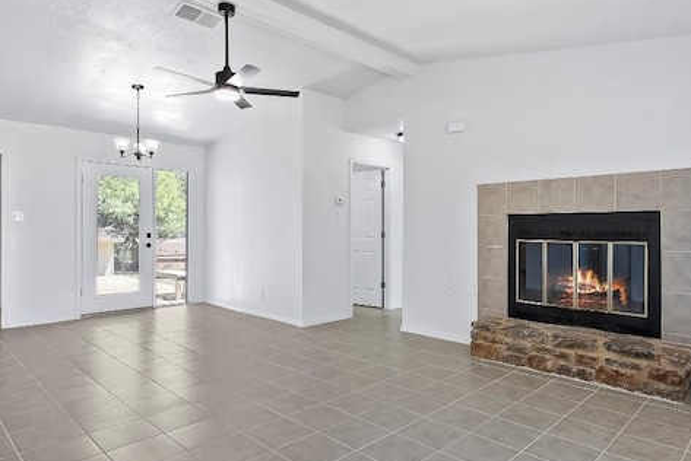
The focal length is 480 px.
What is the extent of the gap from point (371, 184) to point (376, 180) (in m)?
0.11

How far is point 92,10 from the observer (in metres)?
3.92

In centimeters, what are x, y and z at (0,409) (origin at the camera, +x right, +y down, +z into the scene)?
(-247, 128, 354)

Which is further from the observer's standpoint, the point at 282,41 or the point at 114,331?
the point at 114,331

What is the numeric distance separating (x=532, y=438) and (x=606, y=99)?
9.81 ft

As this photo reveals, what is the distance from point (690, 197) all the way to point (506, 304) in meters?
1.90

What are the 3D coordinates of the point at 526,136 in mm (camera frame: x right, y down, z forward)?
(1828, -951, 4729)

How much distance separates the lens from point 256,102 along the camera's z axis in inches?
260

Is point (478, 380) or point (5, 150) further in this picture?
point (5, 150)

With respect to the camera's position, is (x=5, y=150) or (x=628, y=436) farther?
(x=5, y=150)

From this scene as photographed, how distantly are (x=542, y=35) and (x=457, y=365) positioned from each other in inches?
121

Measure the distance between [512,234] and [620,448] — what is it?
95.6 inches

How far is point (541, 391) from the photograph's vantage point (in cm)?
375

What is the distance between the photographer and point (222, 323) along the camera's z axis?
21.2 feet

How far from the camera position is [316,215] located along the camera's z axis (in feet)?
20.7

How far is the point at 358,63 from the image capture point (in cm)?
503

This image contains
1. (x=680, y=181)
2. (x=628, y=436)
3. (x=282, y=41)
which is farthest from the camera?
(x=282, y=41)

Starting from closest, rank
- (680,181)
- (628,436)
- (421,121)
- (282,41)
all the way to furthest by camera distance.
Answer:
1. (628,436)
2. (680,181)
3. (282,41)
4. (421,121)

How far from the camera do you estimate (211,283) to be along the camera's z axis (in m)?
8.06

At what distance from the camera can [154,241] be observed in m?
7.61

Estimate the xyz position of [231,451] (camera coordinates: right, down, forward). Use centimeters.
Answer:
(-66, 129, 284)

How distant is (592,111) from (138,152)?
16.7ft

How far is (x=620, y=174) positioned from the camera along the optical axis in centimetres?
411
